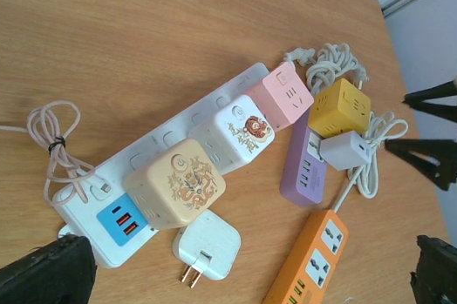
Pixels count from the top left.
(1) Would you say the USB port at <125, 216> is left or right of the gripper?
Solution: left
(2) do i go right to grab the purple power strip at <303, 180>? Return a boolean.
Solution: true
(3) Find: distance between gripper tips and the tan cube adapter at <179, 185>.
Solution: 17.9 centimeters
(4) Measure the sideways offset of the long white power strip at <115, 237> from the jaws.
Solution: 11.3 centimeters to the left
